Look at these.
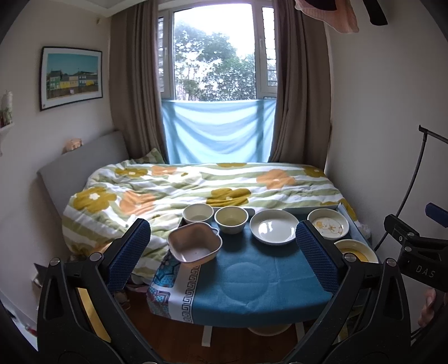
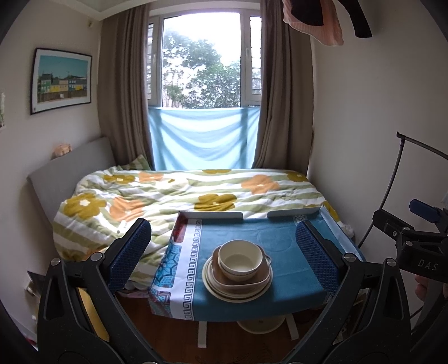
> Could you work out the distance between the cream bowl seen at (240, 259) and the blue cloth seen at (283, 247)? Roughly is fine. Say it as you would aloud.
One hundred ninety-eight millimetres
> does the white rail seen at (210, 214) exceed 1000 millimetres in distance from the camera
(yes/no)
No
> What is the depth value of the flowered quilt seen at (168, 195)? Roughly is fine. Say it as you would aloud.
One thousand two hundred millimetres
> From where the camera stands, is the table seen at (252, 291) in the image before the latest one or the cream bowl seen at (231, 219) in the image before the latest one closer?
The table
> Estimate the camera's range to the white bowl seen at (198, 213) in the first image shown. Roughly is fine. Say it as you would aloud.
Six hundred forty-two millimetres
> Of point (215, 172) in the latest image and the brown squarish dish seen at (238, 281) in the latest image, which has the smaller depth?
The brown squarish dish seen at (238, 281) in the latest image
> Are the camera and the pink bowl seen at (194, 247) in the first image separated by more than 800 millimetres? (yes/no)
No
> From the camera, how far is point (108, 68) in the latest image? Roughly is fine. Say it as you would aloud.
One thousand two hundred twenty-seven millimetres
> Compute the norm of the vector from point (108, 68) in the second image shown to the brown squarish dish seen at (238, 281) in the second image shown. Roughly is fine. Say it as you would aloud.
Two thousand millimetres
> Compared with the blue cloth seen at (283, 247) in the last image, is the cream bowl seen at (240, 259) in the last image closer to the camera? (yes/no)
Yes
